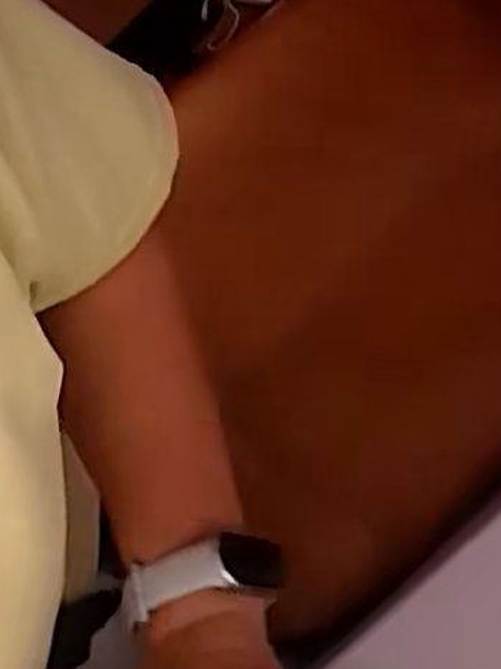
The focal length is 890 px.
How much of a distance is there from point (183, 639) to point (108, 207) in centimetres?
16.2

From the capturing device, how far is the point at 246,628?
1.187ft

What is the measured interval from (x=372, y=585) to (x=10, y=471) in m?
0.650

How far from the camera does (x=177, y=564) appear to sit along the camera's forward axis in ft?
1.182

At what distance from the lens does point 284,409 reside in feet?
2.859

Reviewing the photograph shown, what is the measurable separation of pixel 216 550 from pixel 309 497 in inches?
20.88

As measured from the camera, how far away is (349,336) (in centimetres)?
83.1

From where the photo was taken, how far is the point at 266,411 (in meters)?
0.878

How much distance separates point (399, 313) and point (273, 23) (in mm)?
432

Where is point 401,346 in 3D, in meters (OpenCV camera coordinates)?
(0.136, 0.008, 0.819)

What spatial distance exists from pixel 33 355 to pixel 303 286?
57.0cm

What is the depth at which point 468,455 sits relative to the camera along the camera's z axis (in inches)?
33.01

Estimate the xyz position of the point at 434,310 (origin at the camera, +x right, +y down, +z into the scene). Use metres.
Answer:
(0.162, -0.024, 0.797)

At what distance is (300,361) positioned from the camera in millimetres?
855

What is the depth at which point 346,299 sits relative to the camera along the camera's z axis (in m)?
0.818

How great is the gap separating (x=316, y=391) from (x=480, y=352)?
156 mm

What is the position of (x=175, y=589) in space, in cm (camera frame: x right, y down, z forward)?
(-2.8, 9.4, 35.7)

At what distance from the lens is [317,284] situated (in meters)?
0.824
